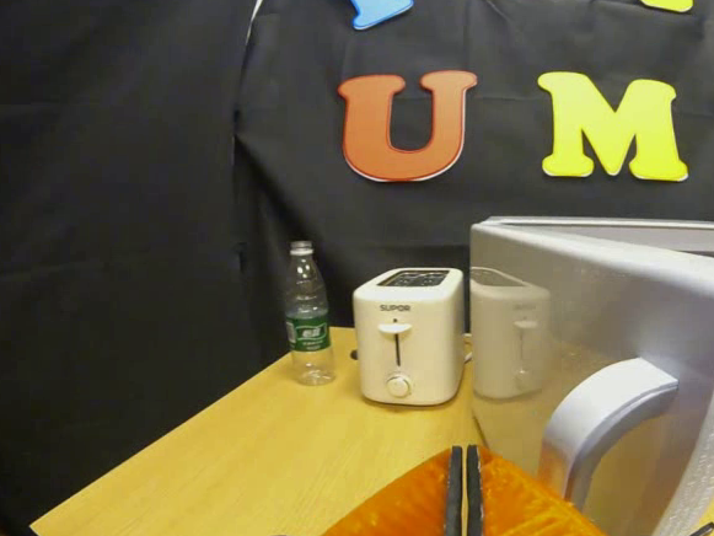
farthest of the white toaster seen at (x=409, y=333) and the curved white handle seen at (x=600, y=412): white toaster
measured depth of the wooden table seen at (x=250, y=467) (millimeters): 333
shallower of the surface at (x=199, y=98) and the surface at (x=317, y=475): surface at (x=317, y=475)
excess range of the surface at (x=489, y=67) relative to the surface at (x=627, y=293) (millimeters): 623
depth to the surface at (x=306, y=10) (millimeters): 819
camera depth of the surface at (x=270, y=178) (millimeters): 853
